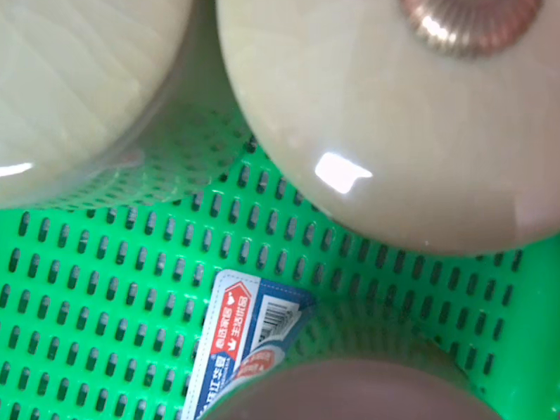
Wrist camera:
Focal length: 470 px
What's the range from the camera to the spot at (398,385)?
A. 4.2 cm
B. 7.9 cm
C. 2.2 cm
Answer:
B. 7.9 cm
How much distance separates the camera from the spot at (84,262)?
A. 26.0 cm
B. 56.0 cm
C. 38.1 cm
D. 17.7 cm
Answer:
D. 17.7 cm
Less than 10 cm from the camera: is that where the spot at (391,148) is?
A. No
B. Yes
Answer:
B. Yes
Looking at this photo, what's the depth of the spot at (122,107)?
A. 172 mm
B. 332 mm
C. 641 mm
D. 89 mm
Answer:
D. 89 mm
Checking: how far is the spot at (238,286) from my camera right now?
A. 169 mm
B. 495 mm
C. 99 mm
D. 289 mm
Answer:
A. 169 mm
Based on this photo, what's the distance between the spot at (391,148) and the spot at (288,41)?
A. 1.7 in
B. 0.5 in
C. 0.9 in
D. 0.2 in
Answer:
C. 0.9 in
